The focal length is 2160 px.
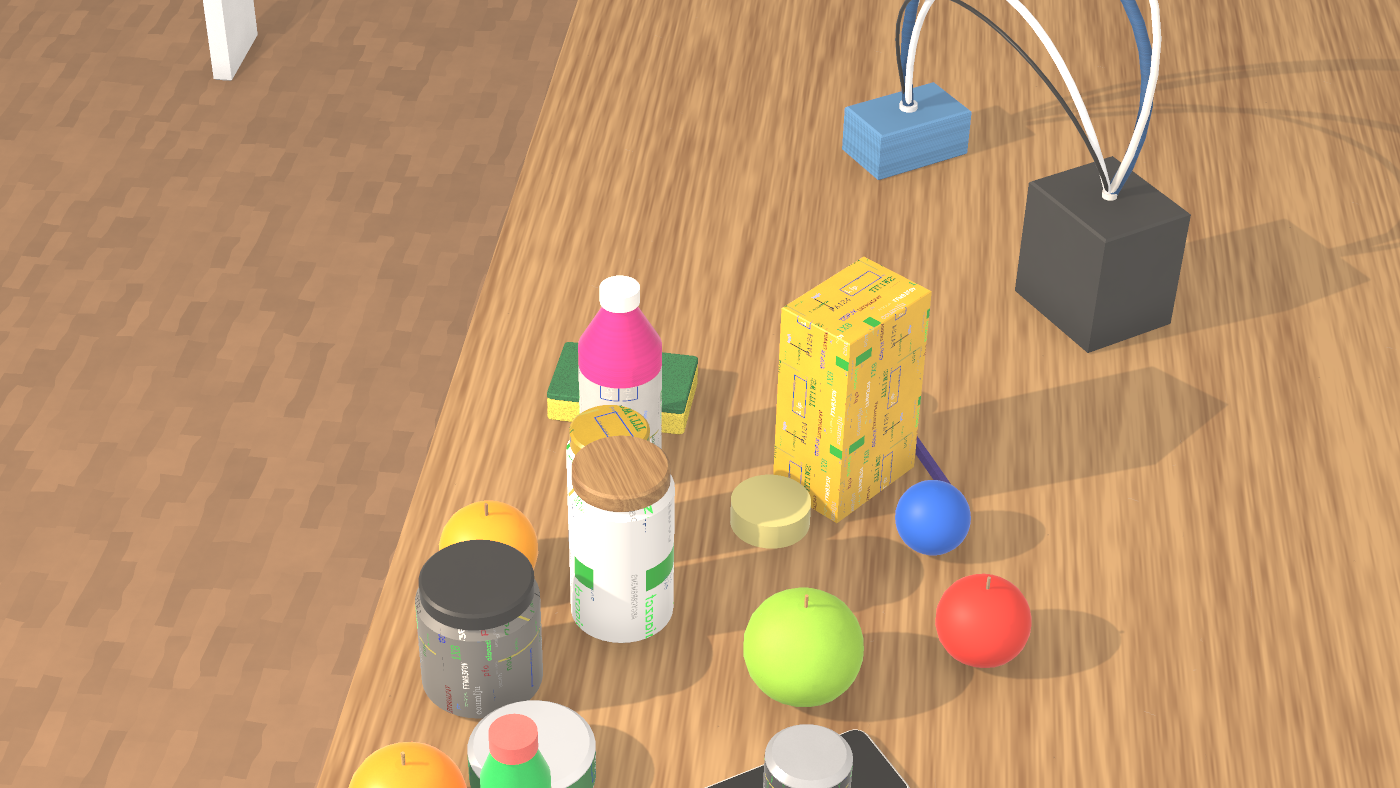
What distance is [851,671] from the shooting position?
4.837ft

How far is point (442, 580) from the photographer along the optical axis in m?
1.456

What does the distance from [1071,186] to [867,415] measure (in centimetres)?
34.3

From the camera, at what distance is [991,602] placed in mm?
1504

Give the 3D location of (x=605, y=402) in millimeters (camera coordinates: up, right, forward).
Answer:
(-6, -71, 1629)

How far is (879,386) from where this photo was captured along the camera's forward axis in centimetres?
161.4

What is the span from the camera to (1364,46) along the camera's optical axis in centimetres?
227.7

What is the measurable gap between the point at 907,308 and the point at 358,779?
0.532m

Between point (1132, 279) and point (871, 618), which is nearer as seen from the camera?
point (871, 618)

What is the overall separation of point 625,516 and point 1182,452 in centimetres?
51.2

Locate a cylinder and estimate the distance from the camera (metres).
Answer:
(770,511), 1.636 metres

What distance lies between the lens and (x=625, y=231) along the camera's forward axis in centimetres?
197.5

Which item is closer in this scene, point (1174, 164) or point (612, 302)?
point (612, 302)

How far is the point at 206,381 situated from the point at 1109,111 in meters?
1.461

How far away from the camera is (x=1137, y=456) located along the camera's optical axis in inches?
68.13

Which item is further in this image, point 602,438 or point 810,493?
point 810,493

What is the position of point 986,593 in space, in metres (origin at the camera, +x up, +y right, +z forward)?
(-0.140, 0.201, 1.509)

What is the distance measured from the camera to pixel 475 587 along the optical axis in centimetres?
145.1
